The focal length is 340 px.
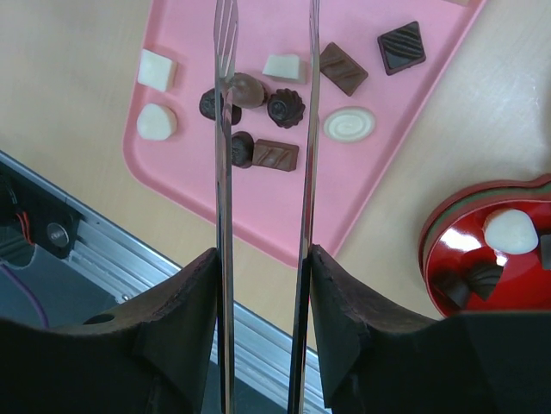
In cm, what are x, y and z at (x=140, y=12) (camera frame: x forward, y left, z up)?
(27.7, 11.2, 16.2)

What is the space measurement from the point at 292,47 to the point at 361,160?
99 millimetres

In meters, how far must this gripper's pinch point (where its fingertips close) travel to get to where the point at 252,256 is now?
0.179

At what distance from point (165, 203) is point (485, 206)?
0.271 m

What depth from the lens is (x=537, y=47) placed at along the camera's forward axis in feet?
0.691

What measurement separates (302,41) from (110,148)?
210 millimetres

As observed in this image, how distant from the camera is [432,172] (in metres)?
0.253

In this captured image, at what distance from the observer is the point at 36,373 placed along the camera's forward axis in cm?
3.5

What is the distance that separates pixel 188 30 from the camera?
0.880ft

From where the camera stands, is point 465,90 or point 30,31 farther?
point 30,31

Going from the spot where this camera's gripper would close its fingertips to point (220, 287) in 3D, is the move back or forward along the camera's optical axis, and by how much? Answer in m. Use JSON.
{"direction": "back", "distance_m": 0.028}

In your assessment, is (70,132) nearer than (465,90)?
No

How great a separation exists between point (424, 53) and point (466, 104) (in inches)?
1.80

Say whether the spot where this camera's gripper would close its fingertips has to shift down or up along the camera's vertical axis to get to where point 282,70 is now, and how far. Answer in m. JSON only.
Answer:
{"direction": "up", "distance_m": 0.115}

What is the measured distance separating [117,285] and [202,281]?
0.341m

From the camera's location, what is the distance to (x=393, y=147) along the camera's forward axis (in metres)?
0.251

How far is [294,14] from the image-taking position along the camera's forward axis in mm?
243

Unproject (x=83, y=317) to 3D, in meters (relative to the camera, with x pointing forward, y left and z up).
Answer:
(0.432, 0.248, -0.139)

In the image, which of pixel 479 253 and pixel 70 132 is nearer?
pixel 479 253

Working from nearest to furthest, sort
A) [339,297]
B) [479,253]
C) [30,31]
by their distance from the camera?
1. [339,297]
2. [479,253]
3. [30,31]

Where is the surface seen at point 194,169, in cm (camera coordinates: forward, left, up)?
(31.0, 7.6, 3.6)

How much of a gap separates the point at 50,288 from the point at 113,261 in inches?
4.83

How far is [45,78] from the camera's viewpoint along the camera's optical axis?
327 mm

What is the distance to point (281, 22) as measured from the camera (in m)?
0.247

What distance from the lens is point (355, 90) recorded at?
24.8 cm

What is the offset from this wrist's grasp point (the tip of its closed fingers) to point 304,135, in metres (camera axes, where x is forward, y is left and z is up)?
(0.121, -0.027, 0.078)

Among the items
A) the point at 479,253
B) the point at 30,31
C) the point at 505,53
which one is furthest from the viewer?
the point at 30,31
